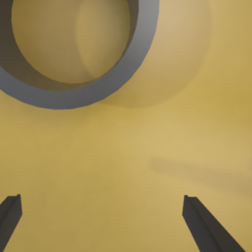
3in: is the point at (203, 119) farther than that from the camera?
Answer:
Yes
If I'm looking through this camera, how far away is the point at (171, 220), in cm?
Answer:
19.6cm
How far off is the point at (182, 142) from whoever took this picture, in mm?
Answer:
181mm
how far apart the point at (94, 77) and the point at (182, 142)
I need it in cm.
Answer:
7.8cm
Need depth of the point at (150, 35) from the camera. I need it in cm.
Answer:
11.5cm
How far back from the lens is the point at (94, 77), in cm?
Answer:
16.5cm
